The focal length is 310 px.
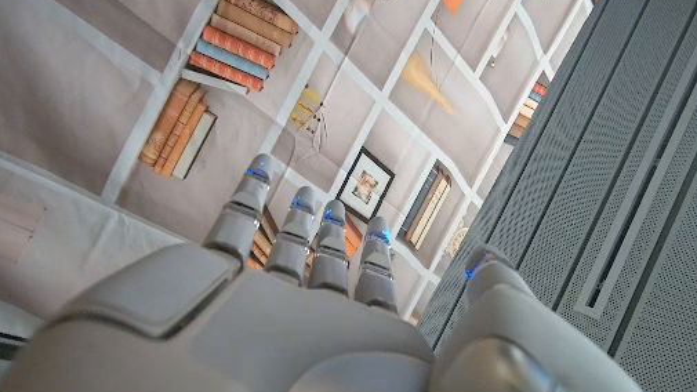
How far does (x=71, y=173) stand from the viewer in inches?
16.18

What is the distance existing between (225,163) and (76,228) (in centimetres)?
21.3

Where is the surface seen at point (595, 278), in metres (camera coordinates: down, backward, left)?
(0.277, -1.096, -0.895)

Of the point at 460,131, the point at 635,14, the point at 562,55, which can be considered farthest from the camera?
the point at 635,14

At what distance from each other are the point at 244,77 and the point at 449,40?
40.2cm

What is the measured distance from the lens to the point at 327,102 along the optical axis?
545 millimetres

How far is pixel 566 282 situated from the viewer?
45.51 inches

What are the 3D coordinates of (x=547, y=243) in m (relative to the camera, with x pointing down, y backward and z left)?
(0.189, -1.288, -0.840)

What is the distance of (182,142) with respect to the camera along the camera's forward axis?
46.1cm

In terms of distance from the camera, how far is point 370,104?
580 mm

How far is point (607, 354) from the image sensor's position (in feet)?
3.145

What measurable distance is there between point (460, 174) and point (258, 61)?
0.469 meters

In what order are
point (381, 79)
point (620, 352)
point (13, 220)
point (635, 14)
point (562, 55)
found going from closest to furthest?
point (13, 220), point (381, 79), point (562, 55), point (620, 352), point (635, 14)

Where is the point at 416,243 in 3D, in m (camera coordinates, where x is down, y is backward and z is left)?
(0.100, -0.681, -0.151)

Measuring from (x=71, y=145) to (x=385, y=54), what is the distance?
0.496 metres

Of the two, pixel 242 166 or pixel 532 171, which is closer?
pixel 242 166

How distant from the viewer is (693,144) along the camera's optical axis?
1.093 m

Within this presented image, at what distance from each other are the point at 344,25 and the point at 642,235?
122.0 cm

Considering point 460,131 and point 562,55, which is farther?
point 562,55

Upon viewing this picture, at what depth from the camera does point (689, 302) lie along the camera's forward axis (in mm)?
891

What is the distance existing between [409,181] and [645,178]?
3.606 feet

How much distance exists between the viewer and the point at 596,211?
1213 millimetres

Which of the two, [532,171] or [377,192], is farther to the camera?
[532,171]
